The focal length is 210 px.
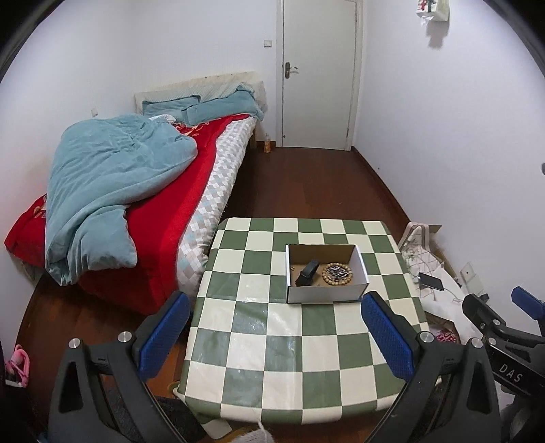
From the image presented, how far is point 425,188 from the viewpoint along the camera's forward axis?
3.334ft

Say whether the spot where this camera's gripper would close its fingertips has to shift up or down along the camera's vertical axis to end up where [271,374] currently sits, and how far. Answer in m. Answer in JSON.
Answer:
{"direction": "down", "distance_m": 0.231}

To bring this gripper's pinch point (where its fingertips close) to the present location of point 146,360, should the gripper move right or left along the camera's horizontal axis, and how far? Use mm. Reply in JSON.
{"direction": "left", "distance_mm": 50}

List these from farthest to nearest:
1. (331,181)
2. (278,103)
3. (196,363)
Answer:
(278,103), (331,181), (196,363)

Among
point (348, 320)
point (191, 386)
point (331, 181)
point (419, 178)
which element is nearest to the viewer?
point (191, 386)

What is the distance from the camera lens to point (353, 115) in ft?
6.49

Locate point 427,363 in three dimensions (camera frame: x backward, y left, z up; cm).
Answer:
(-4.9, -5.6, -4.8)

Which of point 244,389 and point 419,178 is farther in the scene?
point 419,178

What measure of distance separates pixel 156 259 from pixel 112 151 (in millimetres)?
620

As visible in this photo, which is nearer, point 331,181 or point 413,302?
point 413,302

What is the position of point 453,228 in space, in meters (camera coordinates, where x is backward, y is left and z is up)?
(-0.781, -0.919, 0.016)

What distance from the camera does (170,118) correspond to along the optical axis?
1.58 meters

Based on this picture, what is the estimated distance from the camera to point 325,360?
1.118 feet

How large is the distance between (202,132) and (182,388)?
4.892 feet

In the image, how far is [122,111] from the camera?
165.2 centimetres

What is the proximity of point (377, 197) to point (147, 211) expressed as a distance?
5.319 feet

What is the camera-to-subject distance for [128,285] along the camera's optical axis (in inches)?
21.26

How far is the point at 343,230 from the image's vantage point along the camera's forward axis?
61.9cm

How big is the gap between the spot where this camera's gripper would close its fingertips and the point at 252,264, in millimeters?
398

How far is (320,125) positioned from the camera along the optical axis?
2.10 meters

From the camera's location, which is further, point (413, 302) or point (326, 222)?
point (326, 222)

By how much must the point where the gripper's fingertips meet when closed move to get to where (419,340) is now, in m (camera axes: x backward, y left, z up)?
(0.069, -0.060, -0.010)

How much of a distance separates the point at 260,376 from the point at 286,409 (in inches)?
3.25

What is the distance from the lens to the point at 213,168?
87.5 centimetres

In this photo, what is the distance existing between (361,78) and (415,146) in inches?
48.76

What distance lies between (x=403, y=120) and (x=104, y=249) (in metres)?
1.77

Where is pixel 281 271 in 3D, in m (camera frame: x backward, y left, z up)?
(-0.506, -0.019, -0.097)
